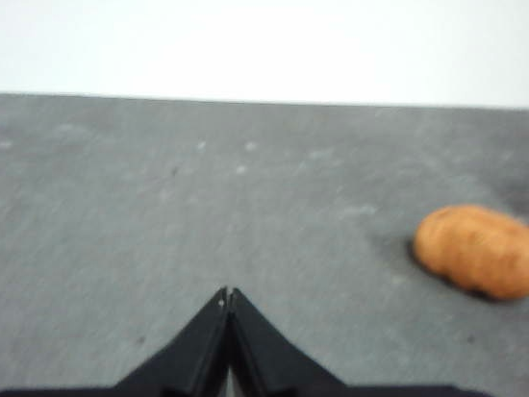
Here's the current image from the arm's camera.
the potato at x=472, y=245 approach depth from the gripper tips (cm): 17
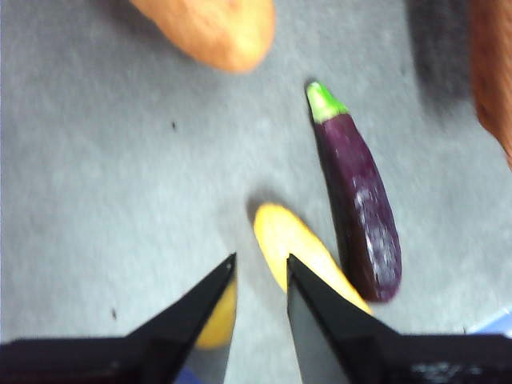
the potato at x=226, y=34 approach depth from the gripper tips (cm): 9
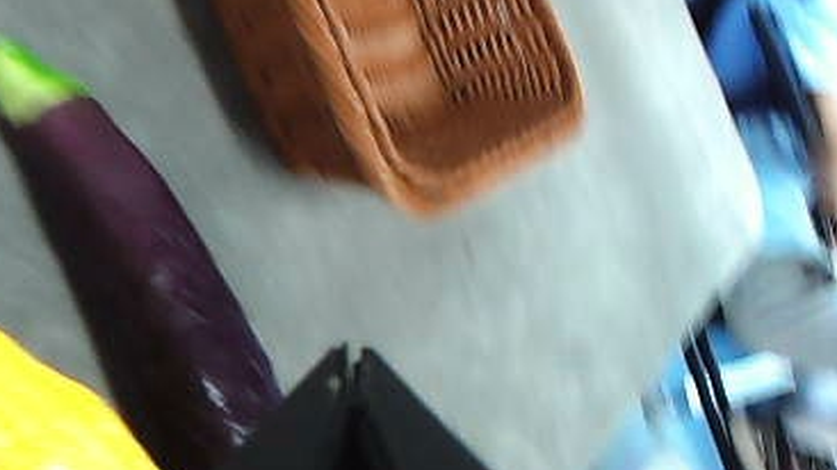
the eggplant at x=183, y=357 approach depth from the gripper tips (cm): 13
